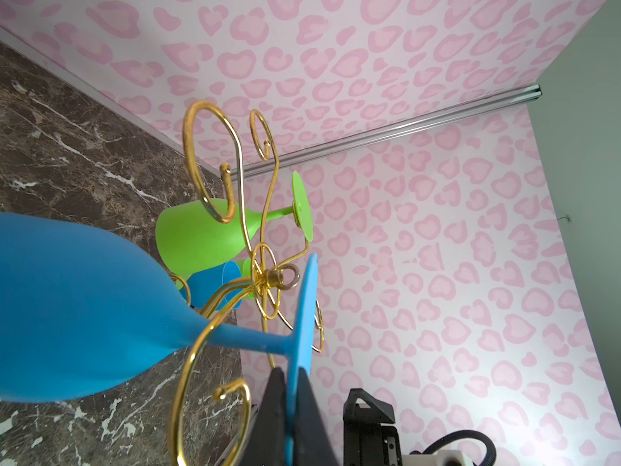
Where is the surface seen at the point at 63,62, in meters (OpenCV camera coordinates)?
(-0.399, -0.257, 0.382)

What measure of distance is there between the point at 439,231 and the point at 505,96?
0.387 m

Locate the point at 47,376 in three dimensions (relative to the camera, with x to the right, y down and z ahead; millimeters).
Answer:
(-103, 52, 92)

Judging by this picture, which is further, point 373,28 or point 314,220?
point 314,220

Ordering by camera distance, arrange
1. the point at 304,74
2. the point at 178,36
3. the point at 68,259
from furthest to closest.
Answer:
1. the point at 304,74
2. the point at 178,36
3. the point at 68,259

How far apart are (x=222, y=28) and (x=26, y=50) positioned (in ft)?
0.913

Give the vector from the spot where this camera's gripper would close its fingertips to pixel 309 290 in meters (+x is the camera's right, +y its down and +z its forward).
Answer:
(0.009, -0.029, 0.014)

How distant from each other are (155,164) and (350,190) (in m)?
0.565

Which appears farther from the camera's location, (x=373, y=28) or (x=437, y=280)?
(x=437, y=280)

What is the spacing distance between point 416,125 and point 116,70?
2.498 ft

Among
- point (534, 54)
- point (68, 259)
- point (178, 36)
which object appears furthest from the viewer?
point (534, 54)

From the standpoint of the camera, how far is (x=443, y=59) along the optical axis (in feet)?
1.999

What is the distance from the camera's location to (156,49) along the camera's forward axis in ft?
1.341

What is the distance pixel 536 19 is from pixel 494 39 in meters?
0.069

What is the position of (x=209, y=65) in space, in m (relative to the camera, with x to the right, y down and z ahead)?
(-0.189, -0.290, 0.467)

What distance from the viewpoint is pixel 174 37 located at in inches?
15.63

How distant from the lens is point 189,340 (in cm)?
11.2

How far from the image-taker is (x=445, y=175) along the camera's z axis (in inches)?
32.28

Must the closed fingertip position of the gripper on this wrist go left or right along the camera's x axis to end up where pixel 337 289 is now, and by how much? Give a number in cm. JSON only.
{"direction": "right", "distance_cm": 9.0}

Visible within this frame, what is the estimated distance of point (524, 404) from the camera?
0.739m

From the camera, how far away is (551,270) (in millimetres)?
763

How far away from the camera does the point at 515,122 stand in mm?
798

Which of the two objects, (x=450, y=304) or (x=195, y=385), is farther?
(x=450, y=304)

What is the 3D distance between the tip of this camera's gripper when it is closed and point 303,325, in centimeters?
2.1

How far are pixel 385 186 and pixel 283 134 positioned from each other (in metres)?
0.352

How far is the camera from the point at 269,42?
1.492 feet

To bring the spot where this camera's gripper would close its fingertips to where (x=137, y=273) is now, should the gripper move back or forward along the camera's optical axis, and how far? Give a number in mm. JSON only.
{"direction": "forward", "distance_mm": 18}
